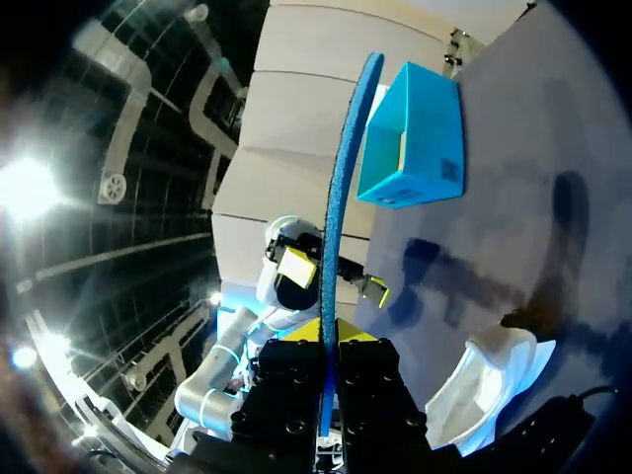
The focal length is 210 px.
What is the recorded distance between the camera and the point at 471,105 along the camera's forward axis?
11.38 inches

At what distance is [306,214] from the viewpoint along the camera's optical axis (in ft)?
5.435

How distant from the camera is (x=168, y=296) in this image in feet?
12.010

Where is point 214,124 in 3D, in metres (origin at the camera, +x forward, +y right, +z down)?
(3.949, -2.837, -2.908)

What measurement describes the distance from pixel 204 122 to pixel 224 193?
12.031 ft

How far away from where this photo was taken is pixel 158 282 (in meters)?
3.349

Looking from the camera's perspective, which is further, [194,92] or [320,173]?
[194,92]

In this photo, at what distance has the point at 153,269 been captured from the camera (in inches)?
125.47

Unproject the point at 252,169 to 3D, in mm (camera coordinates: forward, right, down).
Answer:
(1700, -698, -662)

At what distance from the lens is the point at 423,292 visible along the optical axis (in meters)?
0.437

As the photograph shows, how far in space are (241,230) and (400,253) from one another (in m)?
1.421

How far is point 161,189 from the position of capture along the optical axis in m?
3.083

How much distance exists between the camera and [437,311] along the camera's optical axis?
1.199ft

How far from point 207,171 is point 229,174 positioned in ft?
11.905

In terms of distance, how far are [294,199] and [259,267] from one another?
0.712 meters

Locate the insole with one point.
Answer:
[341,179]

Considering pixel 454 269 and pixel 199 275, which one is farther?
pixel 199 275

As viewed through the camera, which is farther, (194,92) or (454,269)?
(194,92)
